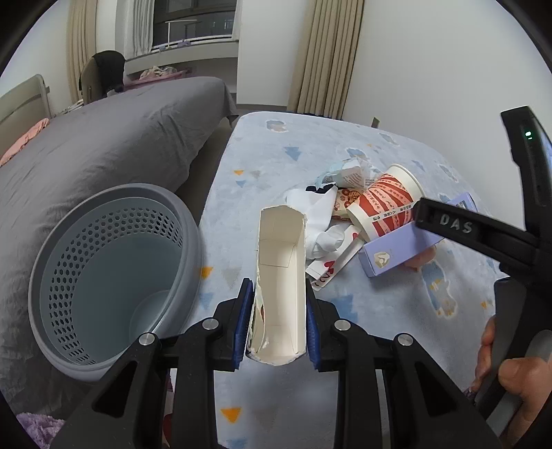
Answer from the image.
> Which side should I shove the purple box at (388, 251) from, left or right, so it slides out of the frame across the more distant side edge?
Right
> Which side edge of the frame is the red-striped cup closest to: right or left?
Right
